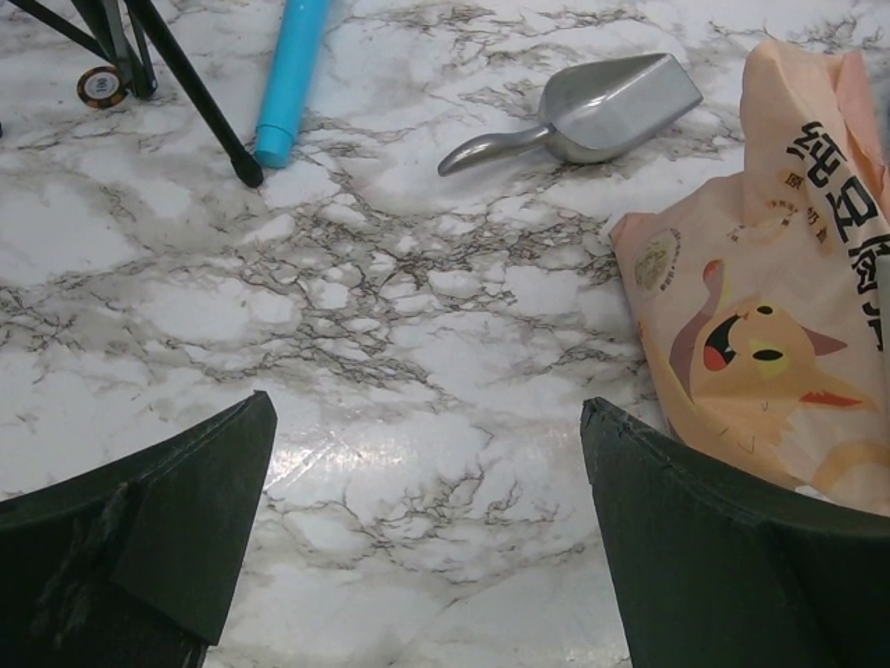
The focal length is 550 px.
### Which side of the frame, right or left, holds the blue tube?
Left

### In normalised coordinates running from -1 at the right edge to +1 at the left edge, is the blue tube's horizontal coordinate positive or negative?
Positive

